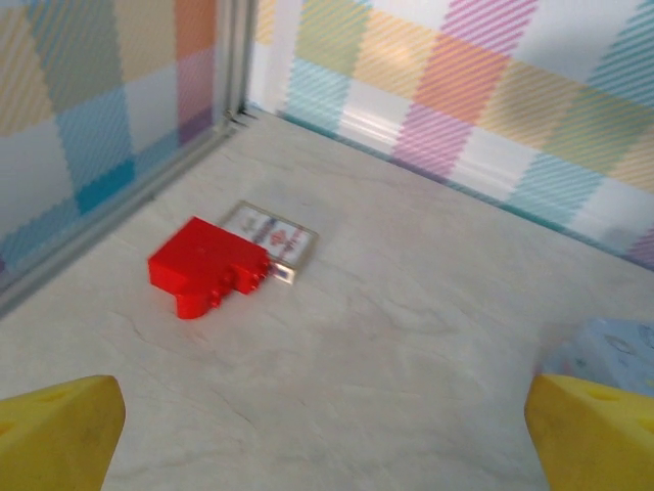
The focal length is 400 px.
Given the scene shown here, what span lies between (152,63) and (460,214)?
0.40 metres

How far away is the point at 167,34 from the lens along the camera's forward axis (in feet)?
1.44

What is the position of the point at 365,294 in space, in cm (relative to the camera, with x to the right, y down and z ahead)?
(4.2, 4.5, 38.1)

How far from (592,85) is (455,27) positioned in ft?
0.55

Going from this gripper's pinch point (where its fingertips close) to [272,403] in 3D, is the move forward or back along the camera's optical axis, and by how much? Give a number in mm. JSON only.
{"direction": "forward", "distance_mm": 197}

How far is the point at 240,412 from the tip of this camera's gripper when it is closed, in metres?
0.21

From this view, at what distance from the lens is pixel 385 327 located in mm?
359

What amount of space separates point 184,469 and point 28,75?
31.6cm

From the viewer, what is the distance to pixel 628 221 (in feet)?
1.71

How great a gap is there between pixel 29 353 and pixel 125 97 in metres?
0.27

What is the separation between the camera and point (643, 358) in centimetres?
29.6

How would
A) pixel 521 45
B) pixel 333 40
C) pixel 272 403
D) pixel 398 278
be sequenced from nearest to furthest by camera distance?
pixel 272 403 < pixel 398 278 < pixel 521 45 < pixel 333 40

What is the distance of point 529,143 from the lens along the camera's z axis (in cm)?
50.9

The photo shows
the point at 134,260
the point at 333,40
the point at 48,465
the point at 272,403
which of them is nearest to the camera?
the point at 48,465

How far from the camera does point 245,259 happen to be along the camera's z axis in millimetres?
338

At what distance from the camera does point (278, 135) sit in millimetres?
547

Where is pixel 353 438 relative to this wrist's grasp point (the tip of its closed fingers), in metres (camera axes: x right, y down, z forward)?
(0.022, 0.101, 0.191)

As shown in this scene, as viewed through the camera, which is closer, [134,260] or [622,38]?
[134,260]

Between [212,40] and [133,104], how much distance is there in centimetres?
15.7

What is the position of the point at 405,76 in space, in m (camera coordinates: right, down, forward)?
(0.108, -0.220, 0.516)

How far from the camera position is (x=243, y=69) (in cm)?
58.0

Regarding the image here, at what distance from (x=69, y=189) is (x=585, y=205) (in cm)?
61.7

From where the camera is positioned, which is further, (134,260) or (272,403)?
(134,260)

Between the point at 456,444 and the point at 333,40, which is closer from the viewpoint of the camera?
the point at 456,444

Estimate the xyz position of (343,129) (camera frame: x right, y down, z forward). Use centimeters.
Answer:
(3.3, -17.3, 59.0)

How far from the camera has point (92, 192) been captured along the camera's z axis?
16.92 inches

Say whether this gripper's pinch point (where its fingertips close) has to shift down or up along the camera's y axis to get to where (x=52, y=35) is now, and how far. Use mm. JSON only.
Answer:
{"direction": "up", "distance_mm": 204}
